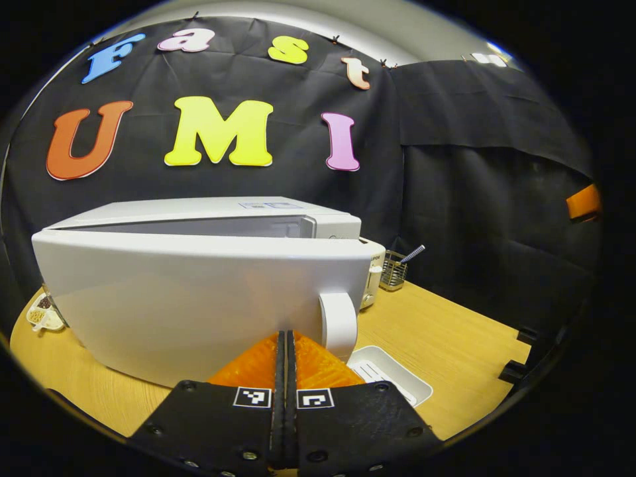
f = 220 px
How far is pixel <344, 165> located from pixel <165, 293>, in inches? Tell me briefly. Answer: The vector from pixel <344, 165> to pixel <165, 293> has a length of 31.9 in.
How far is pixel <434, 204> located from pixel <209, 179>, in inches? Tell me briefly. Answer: The vector from pixel <434, 204> to pixel <209, 179> has a length of 36.6 in.
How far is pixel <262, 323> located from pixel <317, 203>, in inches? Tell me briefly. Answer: The vector from pixel <262, 323> to pixel <317, 203> has a length of 26.8 in.
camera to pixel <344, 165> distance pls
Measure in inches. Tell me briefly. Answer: The distance from the camera to pixel <344, 165> is 31.3 in.
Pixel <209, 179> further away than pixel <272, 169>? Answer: no
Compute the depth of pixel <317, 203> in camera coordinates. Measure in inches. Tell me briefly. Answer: The depth of pixel <317, 203> is 30.3 in.
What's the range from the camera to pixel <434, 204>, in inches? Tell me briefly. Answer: Seen from the camera, pixel <434, 204> lies at a depth of 34.6 in.
